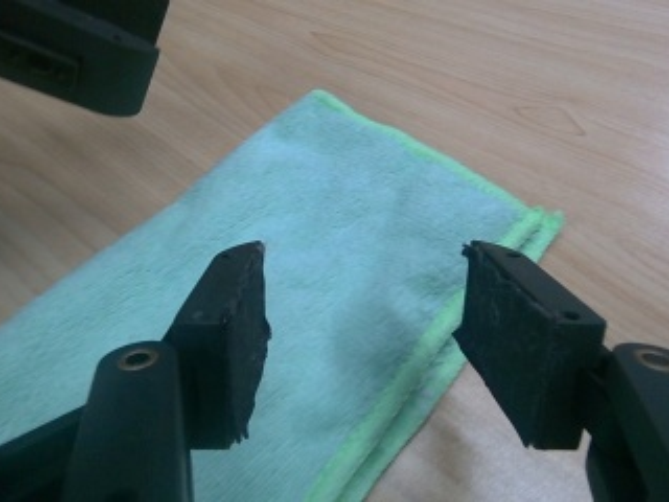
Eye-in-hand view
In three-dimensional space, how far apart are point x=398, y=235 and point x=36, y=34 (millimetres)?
Around 123 millimetres

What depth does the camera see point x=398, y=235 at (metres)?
Around 0.165 metres

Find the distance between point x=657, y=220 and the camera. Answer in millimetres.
Around 167 millimetres

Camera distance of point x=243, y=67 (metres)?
Around 0.247 metres

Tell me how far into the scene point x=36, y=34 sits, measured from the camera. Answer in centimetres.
Around 11.7 centimetres

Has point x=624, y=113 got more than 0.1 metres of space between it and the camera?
Yes

